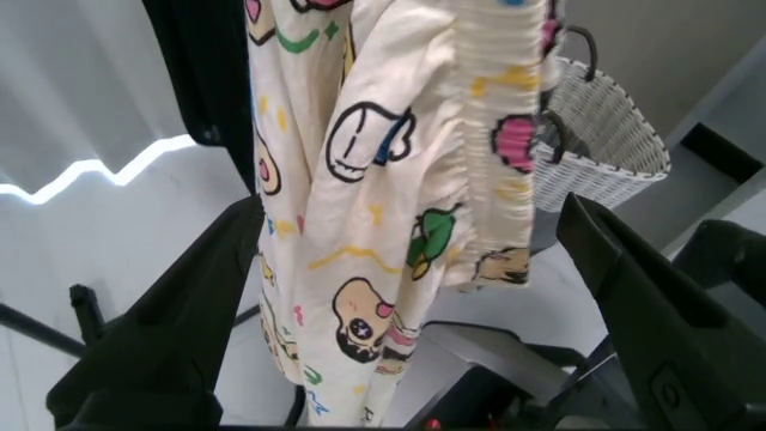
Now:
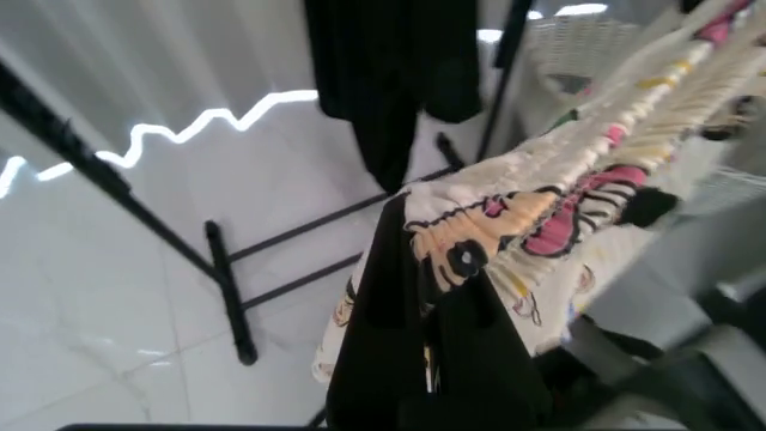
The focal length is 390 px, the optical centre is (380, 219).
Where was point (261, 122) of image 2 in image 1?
[145, 172]
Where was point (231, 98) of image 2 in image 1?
[103, 148]
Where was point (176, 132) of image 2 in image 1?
[31, 191]
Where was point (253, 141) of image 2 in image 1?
[136, 194]
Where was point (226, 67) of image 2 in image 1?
[94, 112]
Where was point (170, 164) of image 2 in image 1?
[26, 229]
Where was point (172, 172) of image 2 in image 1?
[30, 239]
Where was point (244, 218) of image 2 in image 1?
[127, 283]
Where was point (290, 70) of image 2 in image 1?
[174, 112]
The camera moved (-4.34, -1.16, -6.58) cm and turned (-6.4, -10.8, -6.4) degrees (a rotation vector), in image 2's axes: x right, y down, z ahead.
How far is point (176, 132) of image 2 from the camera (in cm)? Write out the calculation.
Match in image 1: (31, 191)
Lens distortion: small
With the camera's turn undone = (31, 191) rotated by (6.4, 10.8, 6.4) degrees = (147, 122)
Shift in x = 147 - 176 = -29 px
Pixels from centre = 147 - 380 = -233 px
Depth = (focal length · move right - pixels from centre · move ahead) / shift = (390 · (-4.34) - (-233) · (-6.58)) / (-29) = (-1692.6 - 1533.14) / (-29) = -3225.74 / (-29) = 111.2 cm
